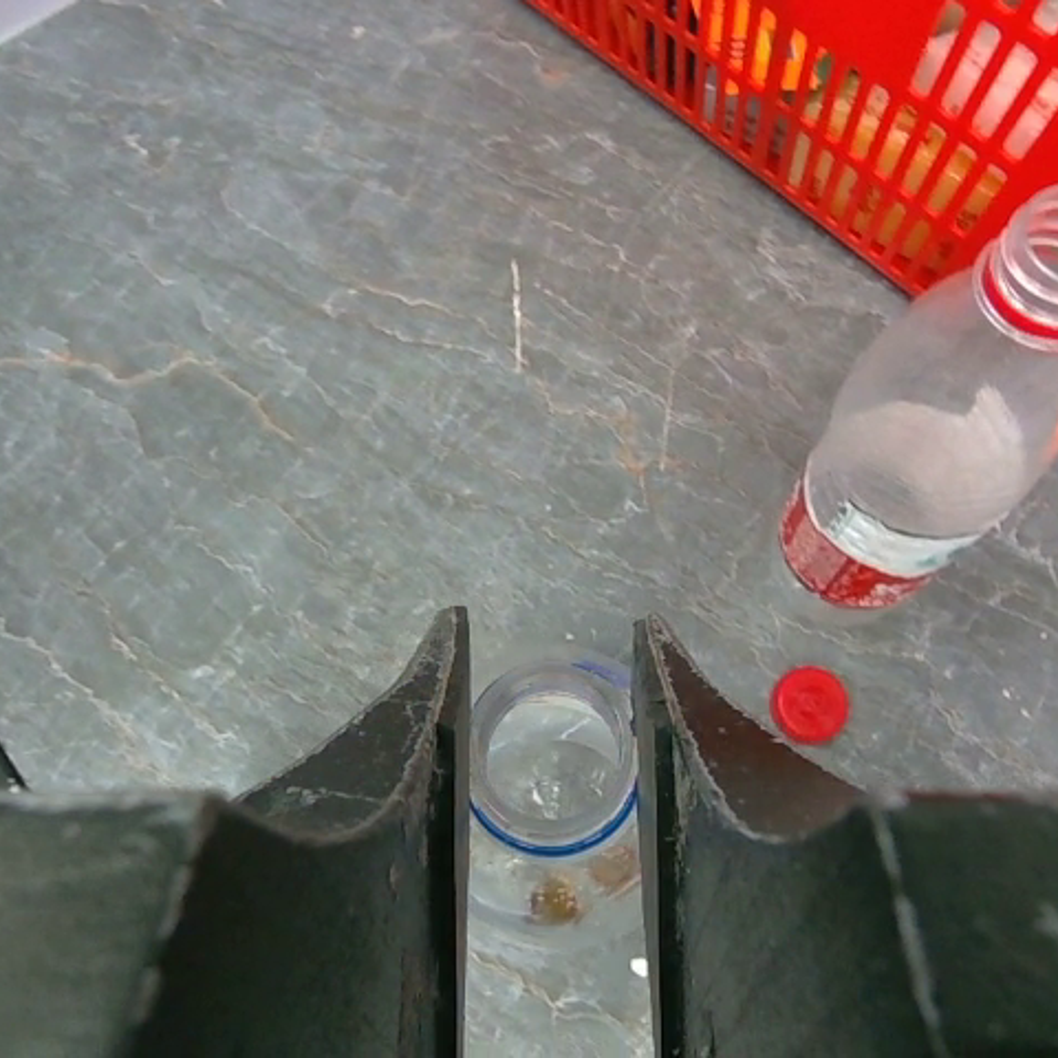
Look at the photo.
### If a camera held a short fixed distance away must tile images to capture a whole object, which of the red cap located at (807, 695) or the nearly plain bottle located at (959, 406) would need more tiles?
the nearly plain bottle

### To touch the nearly plain bottle located at (959, 406), would the camera have to travel farther than the red cap located at (807, 695) is from it?
no

### Which should you avoid if you want the larger object, the red cap located at (807, 695) or the nearly plain bottle located at (959, 406)?
the red cap

